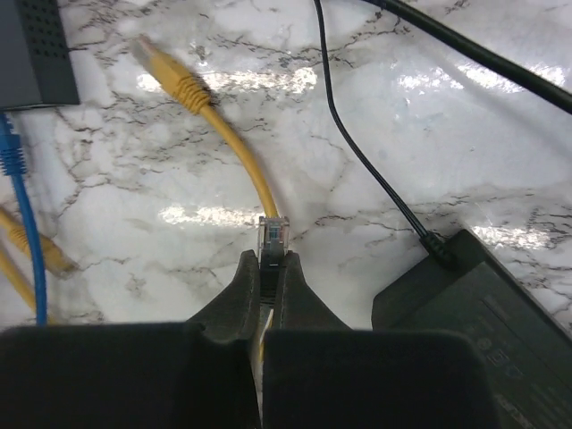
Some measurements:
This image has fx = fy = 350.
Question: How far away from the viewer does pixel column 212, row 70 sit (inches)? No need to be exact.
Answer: around 7 inches

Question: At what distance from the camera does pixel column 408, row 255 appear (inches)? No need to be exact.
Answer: around 7 inches

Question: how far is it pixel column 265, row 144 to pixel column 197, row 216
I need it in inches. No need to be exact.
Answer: around 2 inches

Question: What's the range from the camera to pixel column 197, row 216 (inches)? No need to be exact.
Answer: around 8 inches

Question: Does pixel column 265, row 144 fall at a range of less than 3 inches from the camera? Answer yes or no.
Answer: no

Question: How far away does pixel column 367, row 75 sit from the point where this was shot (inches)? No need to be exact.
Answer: around 6 inches

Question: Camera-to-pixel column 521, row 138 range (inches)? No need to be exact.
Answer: around 6 inches

